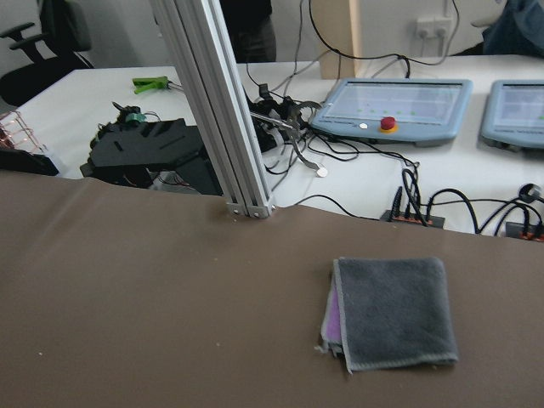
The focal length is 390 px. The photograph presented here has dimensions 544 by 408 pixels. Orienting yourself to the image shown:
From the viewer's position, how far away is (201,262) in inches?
21.12

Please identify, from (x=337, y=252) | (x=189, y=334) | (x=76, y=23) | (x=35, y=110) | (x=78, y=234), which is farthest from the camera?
(x=76, y=23)

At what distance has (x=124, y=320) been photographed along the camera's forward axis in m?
0.493

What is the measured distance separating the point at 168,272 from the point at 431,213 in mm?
424

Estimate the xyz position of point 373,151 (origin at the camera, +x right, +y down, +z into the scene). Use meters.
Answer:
(0.203, -0.103, 0.794)

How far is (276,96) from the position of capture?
3.452ft

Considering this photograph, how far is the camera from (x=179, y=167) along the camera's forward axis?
698mm

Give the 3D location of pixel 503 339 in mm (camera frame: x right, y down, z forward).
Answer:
(223, 132, 379)

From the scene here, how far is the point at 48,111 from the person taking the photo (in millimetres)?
1324

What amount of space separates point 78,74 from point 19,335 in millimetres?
1308

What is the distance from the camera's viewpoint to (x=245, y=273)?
506mm

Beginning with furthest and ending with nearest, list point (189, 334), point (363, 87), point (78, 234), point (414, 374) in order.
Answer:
1. point (363, 87)
2. point (78, 234)
3. point (189, 334)
4. point (414, 374)

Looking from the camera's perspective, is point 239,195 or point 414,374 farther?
point 239,195

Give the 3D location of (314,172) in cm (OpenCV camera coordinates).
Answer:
(8.4, -6.1, 78.7)

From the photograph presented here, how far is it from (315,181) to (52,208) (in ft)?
1.599

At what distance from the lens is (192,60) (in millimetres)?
423

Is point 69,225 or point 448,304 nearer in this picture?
point 448,304

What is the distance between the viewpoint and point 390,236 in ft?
1.635

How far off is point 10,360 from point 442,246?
549 millimetres

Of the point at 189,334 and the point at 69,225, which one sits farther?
the point at 69,225

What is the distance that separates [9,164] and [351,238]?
761mm

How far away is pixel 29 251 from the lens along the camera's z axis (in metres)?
0.635

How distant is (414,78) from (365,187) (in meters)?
0.393
